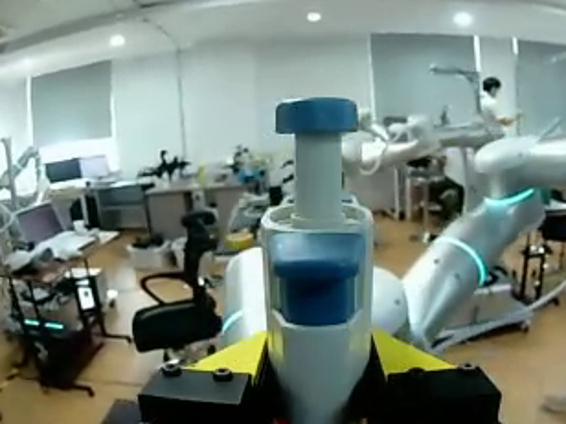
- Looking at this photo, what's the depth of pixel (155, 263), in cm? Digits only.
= 364
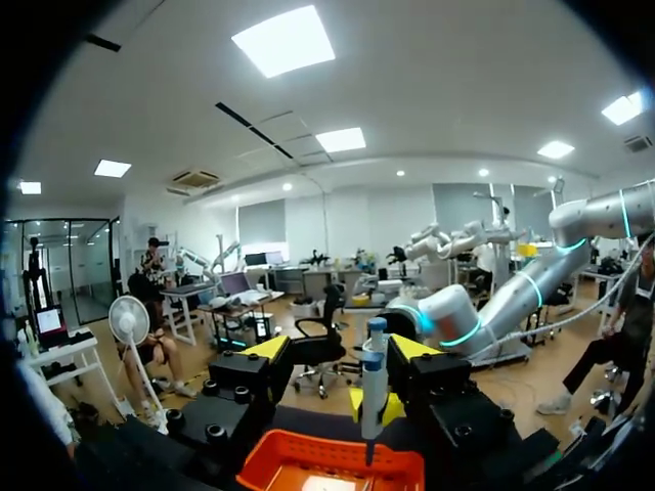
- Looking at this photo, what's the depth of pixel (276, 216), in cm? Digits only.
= 509
